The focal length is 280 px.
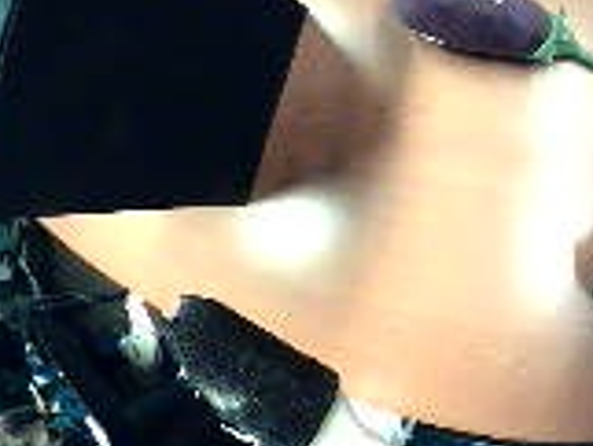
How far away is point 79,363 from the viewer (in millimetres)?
718

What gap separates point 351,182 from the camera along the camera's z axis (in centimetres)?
30.1

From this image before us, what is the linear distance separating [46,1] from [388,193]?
32.4cm

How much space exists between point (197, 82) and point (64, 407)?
1075 millimetres

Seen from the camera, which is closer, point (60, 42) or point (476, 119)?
point (60, 42)

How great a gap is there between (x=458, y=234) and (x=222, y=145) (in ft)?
0.84

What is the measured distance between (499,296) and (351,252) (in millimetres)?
161

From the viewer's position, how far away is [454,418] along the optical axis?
0.827 ft

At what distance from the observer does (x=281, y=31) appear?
28.0 centimetres

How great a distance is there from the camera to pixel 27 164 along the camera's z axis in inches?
4.77

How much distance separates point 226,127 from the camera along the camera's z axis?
274 millimetres

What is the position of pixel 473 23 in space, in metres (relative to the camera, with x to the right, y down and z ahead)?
(0.149, -0.156, 0.169)

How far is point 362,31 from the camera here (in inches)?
10.91

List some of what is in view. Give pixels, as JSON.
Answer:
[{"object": "eggplant", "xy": [484, 9]}]

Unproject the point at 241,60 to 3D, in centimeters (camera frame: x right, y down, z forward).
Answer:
(-5.3, -16.7, 25.1)

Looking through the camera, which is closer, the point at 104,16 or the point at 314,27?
the point at 104,16

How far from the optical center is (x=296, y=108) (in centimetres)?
32.4

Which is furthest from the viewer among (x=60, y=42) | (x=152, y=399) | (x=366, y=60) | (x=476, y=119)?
(x=152, y=399)
